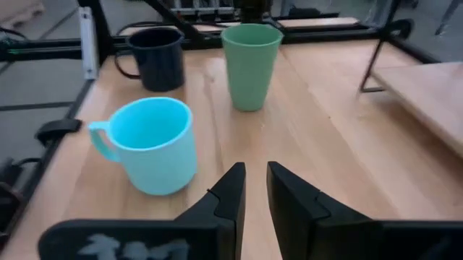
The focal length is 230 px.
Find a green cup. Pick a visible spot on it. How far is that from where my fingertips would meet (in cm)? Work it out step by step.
Where the fingertips would meet: pixel (255, 170), depth ≈ 10.9 cm
Green cup: pixel (250, 65), depth ≈ 32.8 cm
Ahead = object depth − fingertip depth = 32.8 − 10.9 = 21.9 cm
Right of the fingertips ≈ 1.5 cm
Down from the fingertips ≈ -11.0 cm
Total distance = √(ahead² + right² + down²) = √(21.9² + 1.5² + (-11.0)²) = 24.6 cm
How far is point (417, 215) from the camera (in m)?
0.261
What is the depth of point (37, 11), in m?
3.455
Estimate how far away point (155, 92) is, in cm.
44.2
